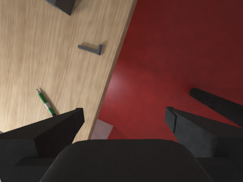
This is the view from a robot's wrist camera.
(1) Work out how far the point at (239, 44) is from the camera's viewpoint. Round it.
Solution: Roughly 0.85 m from the viewpoint.
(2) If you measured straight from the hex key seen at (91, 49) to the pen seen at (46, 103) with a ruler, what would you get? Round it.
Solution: I get 0.21 m.
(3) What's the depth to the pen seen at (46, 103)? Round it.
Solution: It's about 0.32 m away.
